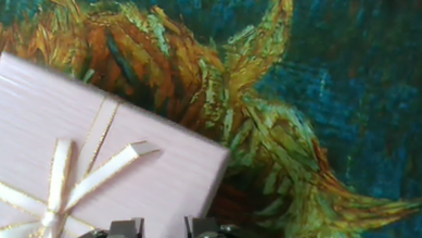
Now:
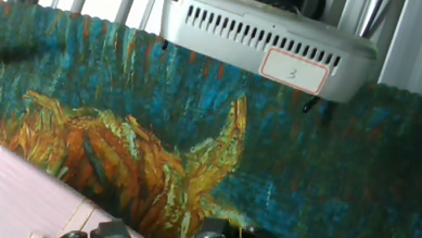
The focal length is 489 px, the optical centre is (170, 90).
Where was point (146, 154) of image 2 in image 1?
[179, 49]
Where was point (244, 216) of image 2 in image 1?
[294, 110]
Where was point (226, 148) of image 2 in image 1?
[270, 35]
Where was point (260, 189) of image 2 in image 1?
[313, 79]
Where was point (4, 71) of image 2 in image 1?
out of view
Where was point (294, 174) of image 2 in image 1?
[352, 59]
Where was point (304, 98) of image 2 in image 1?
out of view
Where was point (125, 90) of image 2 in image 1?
out of view
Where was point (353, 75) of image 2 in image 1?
out of view
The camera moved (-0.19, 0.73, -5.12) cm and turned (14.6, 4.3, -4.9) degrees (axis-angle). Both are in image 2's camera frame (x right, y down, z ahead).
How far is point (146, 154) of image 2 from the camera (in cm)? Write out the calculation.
In image 1: (179, 49)
Lens distortion: small
Without the rotation = (179, 49) rotated by (-14.6, -4.3, 4.9) degrees = (140, 174)
Shift in y = 174 − 154 = 20 px
Pixels from centre = 174 − 90 = 84 px
Depth = (focal length × move down − pixels from centre × move ahead) / shift = (489 × 0.73 − 84 × (-5.12)) / 20 = (356.97 − (-430.08)) / 20 = 787.05 / 20 = 39.4 cm
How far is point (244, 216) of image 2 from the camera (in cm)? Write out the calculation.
In image 1: (294, 110)
Lens distortion: small
Without the rotation = (294, 110) rotated by (-14.6, -4.3, 4.9) degrees = (253, 247)
Shift in y = 247 − 216 = 31 px
Pixels from centre = 247 − 90 = 157 px
Depth = (focal length × move down − pixels from centre × move ahead) / shift = (489 × 0.73 − 157 × (-5.12)) / 31 = (356.97 − (-803.84)) / 31 = 1160.81 / 31 = 37.4 cm
